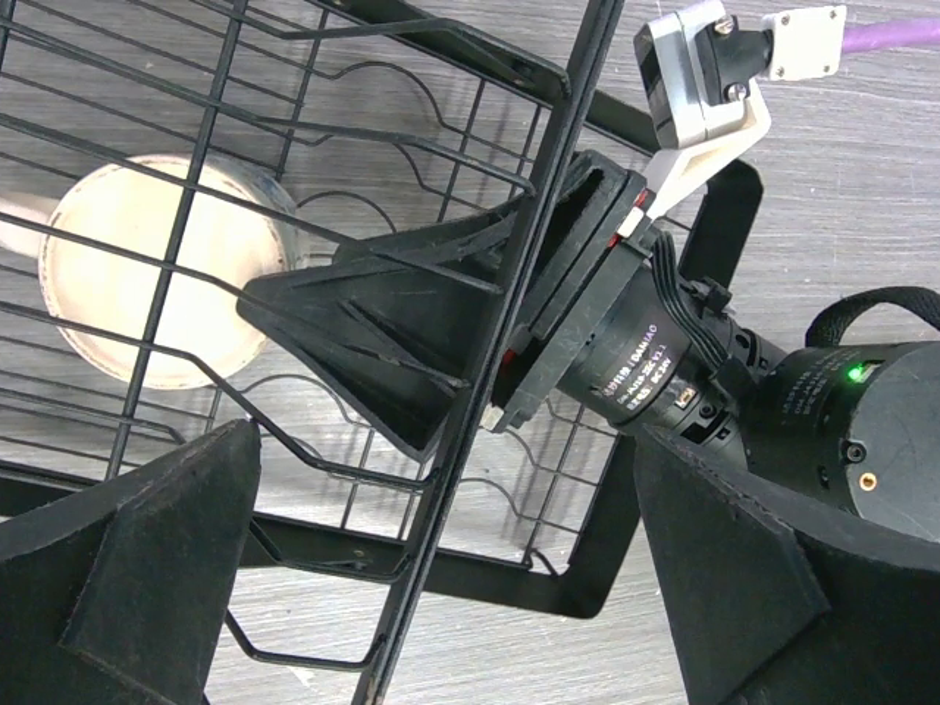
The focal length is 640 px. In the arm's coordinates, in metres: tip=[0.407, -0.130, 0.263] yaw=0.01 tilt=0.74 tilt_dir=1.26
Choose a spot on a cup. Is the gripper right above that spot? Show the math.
Cup: at (116, 209)
Going straight down, the gripper lands at: (403, 385)
Offset right in the image ≈ -0.082 m
Offset up in the image ≈ 0.054 m
Image right, in the arm's axes = (cos(yaw), sin(yaw)) = (cos(0.01), sin(0.01)) = (1.000, 0.010)
Image up, in the arm's axes = (-sin(yaw), cos(yaw)) = (-0.010, 1.000)
Move = offset right × image right + offset up × image up = -0.082 × (1.000, 0.010) + 0.054 × (-0.010, 1.000) = (-0.083, 0.053) m
Target = tip + move = (0.407, -0.130) + (-0.083, 0.053) = (0.324, -0.077) m
Distance to move = √((-0.083)² + 0.053²) = 0.098 m
Lined up (within 0.02 m)? 0.098 ≥ 0.02, so no
